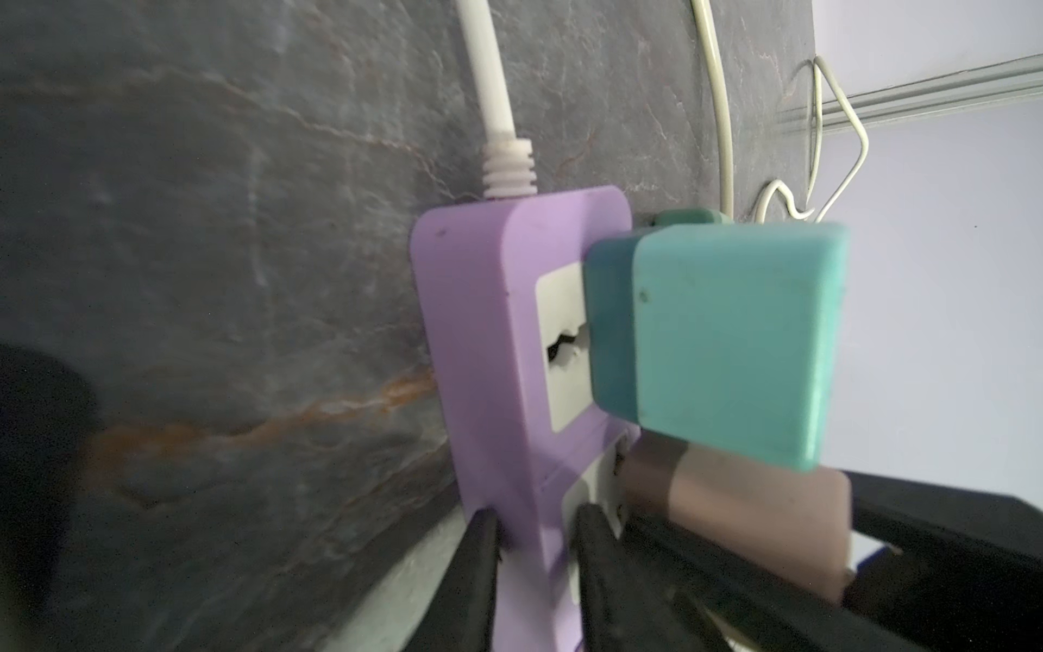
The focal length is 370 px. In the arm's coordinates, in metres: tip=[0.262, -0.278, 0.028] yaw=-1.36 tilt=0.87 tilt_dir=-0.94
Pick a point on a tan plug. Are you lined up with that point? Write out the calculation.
Tan plug: at (750, 508)
Going straight down, the gripper lands at: (525, 532)
Error right in the image ≈ 0.020 m
Error up in the image ≈ 0.017 m
Image right, in the arm's axes = (cos(yaw), sin(yaw)) = (cos(-1.36), sin(-1.36)) = (0.209, -0.978)
Image up, in the arm's axes = (-sin(yaw), cos(yaw)) = (0.978, 0.209)
Move = error right × image right + error up × image up = 0.020 × (0.209, -0.978) + 0.017 × (0.978, 0.209) = (0.021, -0.016) m
New position = tip + move = (0.262, -0.278) + (0.021, -0.016) = (0.283, -0.294) m
Length of the move = √(0.021² + (-0.016)²) = 0.026 m
Lined up (within 0.02 m)? 0.026 ≥ 0.02, so no
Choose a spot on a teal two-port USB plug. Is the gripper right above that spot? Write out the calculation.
Teal two-port USB plug: at (728, 338)
Going straight down, the gripper lands at: (525, 532)
Error right in the image ≈ 0.008 m
Error up in the image ≈ 0.051 m
Image right, in the arm's axes = (cos(yaw), sin(yaw)) = (cos(-1.36), sin(-1.36)) = (0.209, -0.978)
Image up, in the arm's axes = (-sin(yaw), cos(yaw)) = (0.978, 0.209)
Move = error right × image right + error up × image up = 0.008 × (0.209, -0.978) + 0.051 × (0.978, 0.209) = (0.052, 0.003) m
New position = tip + move = (0.262, -0.278) + (0.052, 0.003) = (0.314, -0.275) m
Length of the move = √(0.052² + 0.003²) = 0.052 m
Lined up (within 0.02 m)? 0.052 ≥ 0.02, so no
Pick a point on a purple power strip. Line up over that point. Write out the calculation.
Purple power strip: at (485, 338)
Going straight down, the gripper lands at: (525, 532)
Error right in the image ≈ -0.014 m
Error up in the image ≈ 0.050 m
Image right, in the arm's axes = (cos(yaw), sin(yaw)) = (cos(-1.36), sin(-1.36)) = (0.209, -0.978)
Image up, in the arm's axes = (-sin(yaw), cos(yaw)) = (0.978, 0.209)
Move = error right × image right + error up × image up = -0.014 × (0.209, -0.978) + 0.050 × (0.978, 0.209) = (0.046, 0.024) m
New position = tip + move = (0.262, -0.278) + (0.046, 0.024) = (0.308, -0.254) m
Length of the move = √(0.046² + 0.024²) = 0.052 m
Already lined up (within 0.02 m)? 0.052 ≥ 0.02, so no
